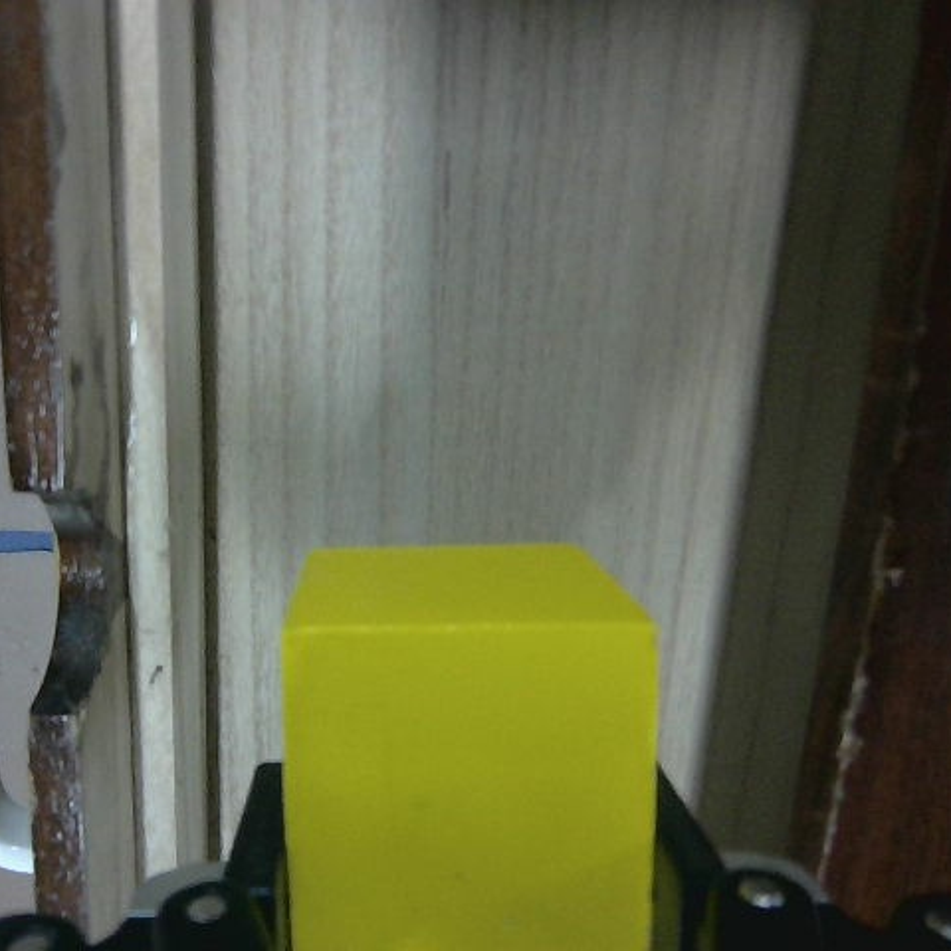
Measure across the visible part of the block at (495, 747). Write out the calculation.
Actual size ≈ 5.3 cm
Edge pixels: (284, 747), (656, 747)
Apparent size = 656 - 284 = 372 px
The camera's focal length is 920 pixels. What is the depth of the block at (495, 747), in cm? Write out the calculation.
Distance from the camera = focal length · actual size / apparent size = 920 · 5.3 / 372 = 13.1 cm
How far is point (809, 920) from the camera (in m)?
0.10
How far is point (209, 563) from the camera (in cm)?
22.9
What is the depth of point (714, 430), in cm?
22.4
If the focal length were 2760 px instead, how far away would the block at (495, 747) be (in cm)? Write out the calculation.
Distance from the camera = focal length · actual size / apparent size = 2760 · 5.3 / 372 = 39.3 cm
